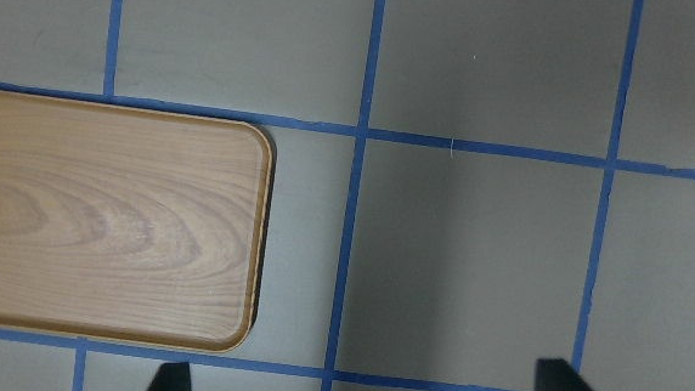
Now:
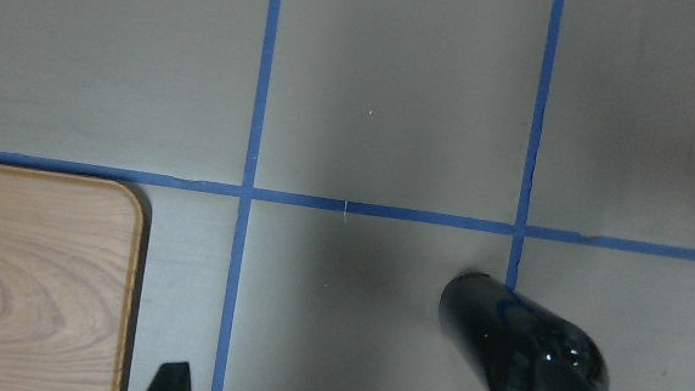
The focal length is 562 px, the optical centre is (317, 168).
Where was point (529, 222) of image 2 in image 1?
[619, 156]
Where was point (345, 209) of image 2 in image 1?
[452, 146]
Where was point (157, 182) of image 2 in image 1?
[281, 124]
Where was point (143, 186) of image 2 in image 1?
[269, 127]
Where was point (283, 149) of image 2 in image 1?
[395, 92]
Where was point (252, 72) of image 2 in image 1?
[366, 21]
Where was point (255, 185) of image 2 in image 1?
[369, 125]
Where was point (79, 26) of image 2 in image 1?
out of view
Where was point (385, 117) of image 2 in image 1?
[488, 61]
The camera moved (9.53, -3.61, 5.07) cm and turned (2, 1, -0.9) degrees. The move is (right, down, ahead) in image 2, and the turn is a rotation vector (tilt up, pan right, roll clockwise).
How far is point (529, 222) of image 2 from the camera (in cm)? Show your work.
In image 1: (619, 156)
Lens distortion: small
With the camera's turn undone = (619, 156) rotated by (-2, -1, 0.9) degrees = (606, 180)
Parallax in x = 606 − 529 = 77 px
Pixels from centre = 606 − 317 = 289 px
Depth = (focal length × move right − pixels from centre × move ahead) / parallax = (562 × 9.53 − 289 × 5.07) / 77 = (5355.86 − 1465.23) / 77 = 3890.63 / 77 = 50.5 cm
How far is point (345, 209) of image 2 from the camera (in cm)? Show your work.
In image 1: (452, 146)
Lens distortion: small
With the camera's turn undone = (452, 146) rotated by (-2, -1, 0.9) degrees = (442, 168)
Parallax in x = 442 − 345 = 97 px
Pixels from centre = 442 − 317 = 125 px
Depth = (focal length × move right − pixels from centre × move ahead) / parallax = (562 × 9.53 − 125 × 5.07) / 97 = (5355.86 − 633.75) / 97 = 4722.11 / 97 = 48.7 cm
